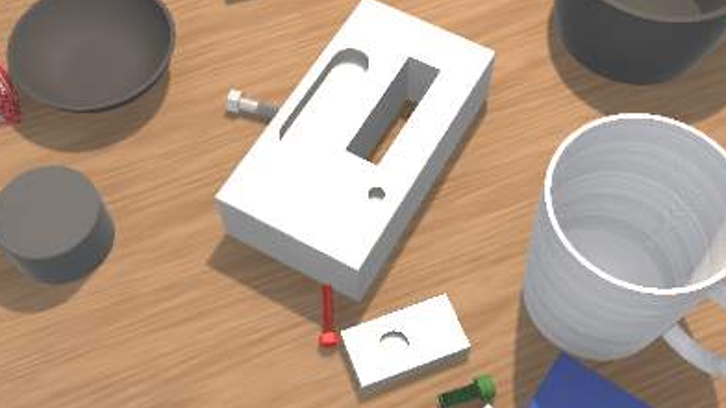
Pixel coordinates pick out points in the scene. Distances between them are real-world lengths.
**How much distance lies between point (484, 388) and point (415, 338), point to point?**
1.7 inches

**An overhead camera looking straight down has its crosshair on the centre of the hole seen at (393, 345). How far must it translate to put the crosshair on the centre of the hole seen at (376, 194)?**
2.9 inches

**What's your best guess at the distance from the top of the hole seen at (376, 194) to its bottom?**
0.3 inches

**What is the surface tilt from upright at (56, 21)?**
38 deg

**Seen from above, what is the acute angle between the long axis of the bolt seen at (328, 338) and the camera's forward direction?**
2 deg

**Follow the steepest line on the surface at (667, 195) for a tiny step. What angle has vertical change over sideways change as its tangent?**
86 deg

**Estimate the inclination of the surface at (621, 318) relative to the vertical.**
3 deg

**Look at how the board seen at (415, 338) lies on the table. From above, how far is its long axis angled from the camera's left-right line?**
21 deg

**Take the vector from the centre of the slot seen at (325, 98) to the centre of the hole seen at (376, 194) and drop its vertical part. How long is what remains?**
2.7 inches

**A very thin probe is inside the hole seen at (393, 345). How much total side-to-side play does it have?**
0.6 inches

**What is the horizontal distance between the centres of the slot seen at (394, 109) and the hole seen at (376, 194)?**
2.2 inches

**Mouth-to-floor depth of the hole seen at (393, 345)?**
0.2 inches

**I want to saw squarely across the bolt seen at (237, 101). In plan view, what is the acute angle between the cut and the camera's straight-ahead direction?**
19 deg

